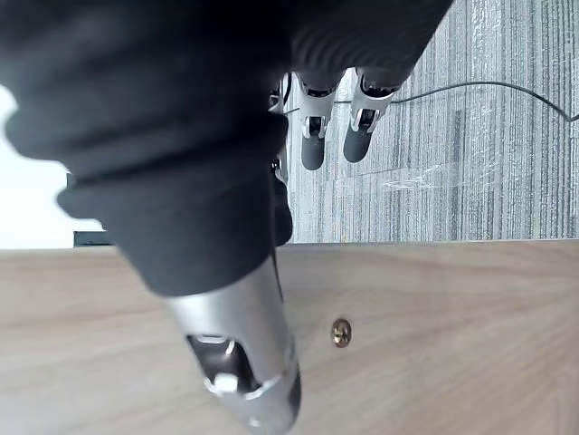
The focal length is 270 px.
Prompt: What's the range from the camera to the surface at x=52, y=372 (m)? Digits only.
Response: 0.062

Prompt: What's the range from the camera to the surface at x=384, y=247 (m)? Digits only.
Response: 0.122

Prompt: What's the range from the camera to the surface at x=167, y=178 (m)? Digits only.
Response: 0.048

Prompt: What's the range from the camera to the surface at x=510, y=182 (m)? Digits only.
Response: 0.569

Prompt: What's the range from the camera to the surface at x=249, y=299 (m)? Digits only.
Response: 0.061

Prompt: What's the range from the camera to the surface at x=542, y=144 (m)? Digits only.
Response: 0.528

